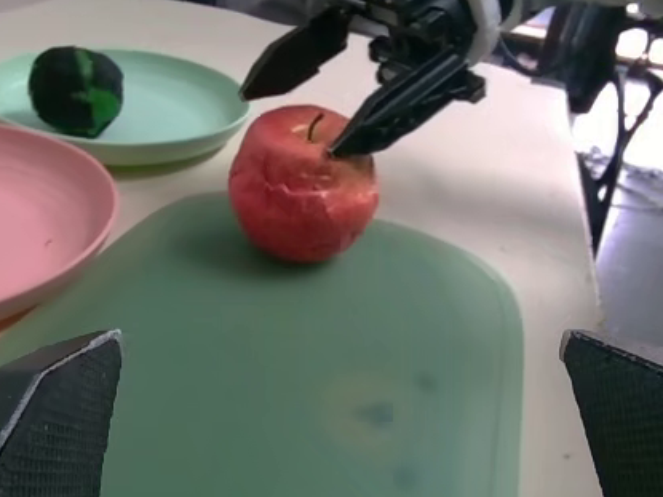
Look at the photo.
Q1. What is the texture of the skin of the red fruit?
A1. Wrinkled and creased

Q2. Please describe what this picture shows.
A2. A dark robotic gripper is positioned at a wrinkled red apple on a green mat, with a pink dish and a light green plate holding a dark green-and-black round object nearby.

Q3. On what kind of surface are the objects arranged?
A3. The objects are arranged on a pale tabletop that is partly covered by a green mat.

Q4. Any idea how far the point at 294,123 is from the apple @ 302,184?
A4. 3.8 centimeters

